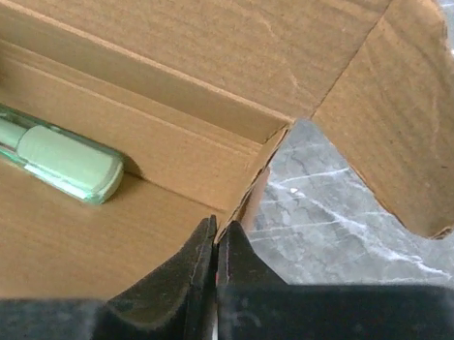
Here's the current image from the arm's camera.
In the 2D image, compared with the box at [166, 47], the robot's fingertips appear lower.
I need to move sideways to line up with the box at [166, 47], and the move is 1.0 cm left.
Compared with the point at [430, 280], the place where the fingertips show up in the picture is higher.
